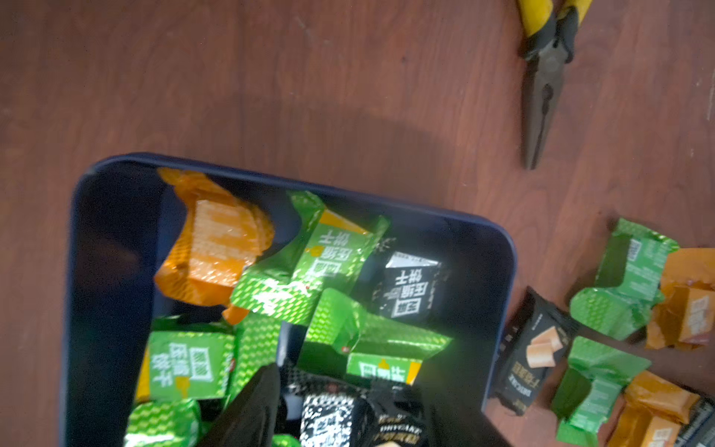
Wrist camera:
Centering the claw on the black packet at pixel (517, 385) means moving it 4.7 inches right and 3.6 inches down.
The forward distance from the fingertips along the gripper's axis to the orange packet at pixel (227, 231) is 2.2 inches.
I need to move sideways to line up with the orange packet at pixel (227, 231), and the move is 2.6 inches left.
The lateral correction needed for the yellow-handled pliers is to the right.
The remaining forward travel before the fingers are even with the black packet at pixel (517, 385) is 2.0 inches.
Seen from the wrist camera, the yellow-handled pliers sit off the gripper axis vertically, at 4.7 inches up.
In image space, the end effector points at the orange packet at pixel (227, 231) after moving up.
